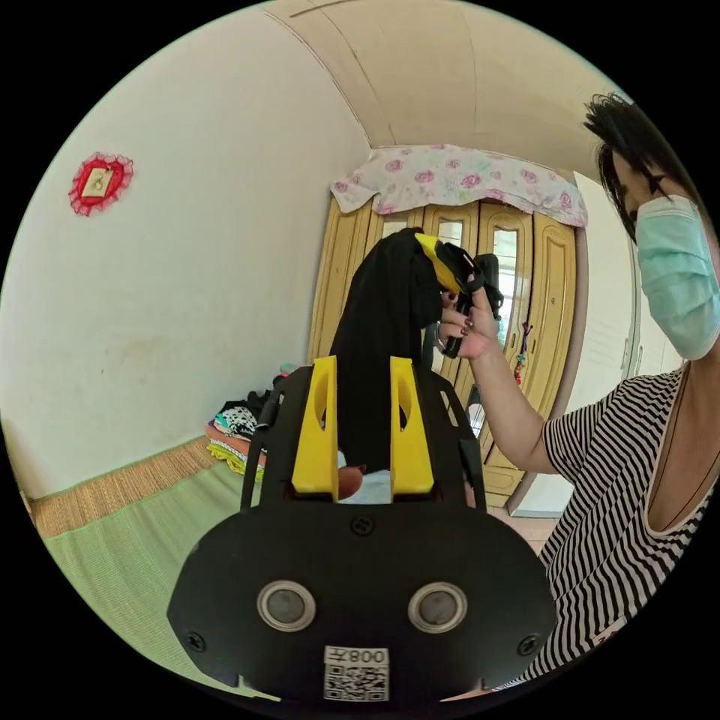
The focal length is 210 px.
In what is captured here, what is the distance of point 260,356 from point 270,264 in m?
0.710

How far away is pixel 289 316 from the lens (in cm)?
174.3

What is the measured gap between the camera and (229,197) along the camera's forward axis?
35.32 inches

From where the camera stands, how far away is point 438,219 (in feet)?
5.240

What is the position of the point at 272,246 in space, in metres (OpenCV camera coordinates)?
(-0.696, -0.926, 1.376)

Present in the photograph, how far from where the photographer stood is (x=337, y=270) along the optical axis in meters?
1.993

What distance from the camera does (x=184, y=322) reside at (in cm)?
89.0

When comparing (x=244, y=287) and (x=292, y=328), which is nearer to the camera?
(x=244, y=287)

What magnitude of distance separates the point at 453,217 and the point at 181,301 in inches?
84.84

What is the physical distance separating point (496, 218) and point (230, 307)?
2218mm

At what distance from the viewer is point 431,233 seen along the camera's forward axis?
1.663 m

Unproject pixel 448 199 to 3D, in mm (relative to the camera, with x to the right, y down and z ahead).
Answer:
(734, -1442, 1391)

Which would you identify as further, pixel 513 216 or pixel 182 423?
pixel 513 216

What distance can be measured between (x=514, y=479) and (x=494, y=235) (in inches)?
89.56

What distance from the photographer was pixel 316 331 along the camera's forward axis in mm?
2109

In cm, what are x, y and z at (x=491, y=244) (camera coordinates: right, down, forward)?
(110.4, -105.8, 144.5)

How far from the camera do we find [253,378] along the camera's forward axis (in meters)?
1.457

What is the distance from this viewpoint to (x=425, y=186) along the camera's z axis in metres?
1.442

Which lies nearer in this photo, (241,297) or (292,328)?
(241,297)

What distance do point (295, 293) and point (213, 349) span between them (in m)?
0.920

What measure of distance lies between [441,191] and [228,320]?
1995 mm
